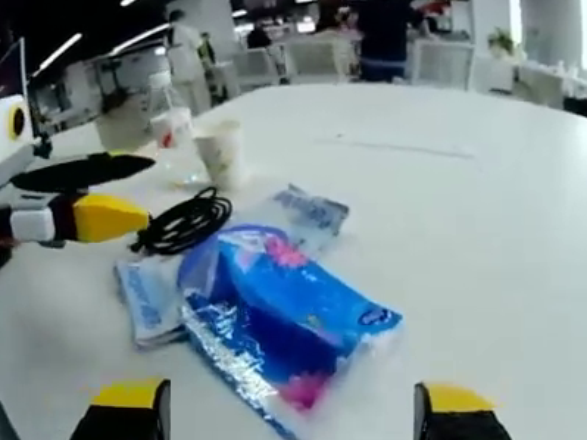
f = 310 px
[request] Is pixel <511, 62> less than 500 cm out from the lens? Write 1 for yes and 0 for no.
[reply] 1
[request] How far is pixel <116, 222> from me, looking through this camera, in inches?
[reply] I'd say 6.4 in.
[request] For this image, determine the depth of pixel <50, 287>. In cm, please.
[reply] Pixel <50, 287> sits about 29.1 cm away.
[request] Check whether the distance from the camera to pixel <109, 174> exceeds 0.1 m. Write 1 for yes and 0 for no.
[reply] 1
